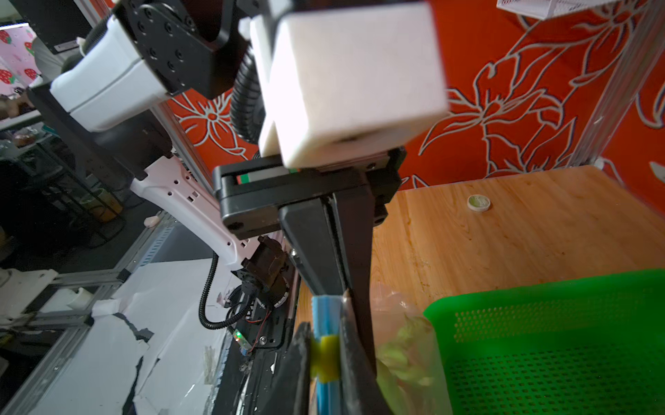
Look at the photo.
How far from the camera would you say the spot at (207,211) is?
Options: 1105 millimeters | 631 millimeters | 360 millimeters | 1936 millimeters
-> 360 millimeters
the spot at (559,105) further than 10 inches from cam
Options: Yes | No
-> Yes
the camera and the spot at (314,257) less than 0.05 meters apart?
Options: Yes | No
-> No
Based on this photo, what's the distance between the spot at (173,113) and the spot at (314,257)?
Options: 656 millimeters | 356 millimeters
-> 656 millimeters
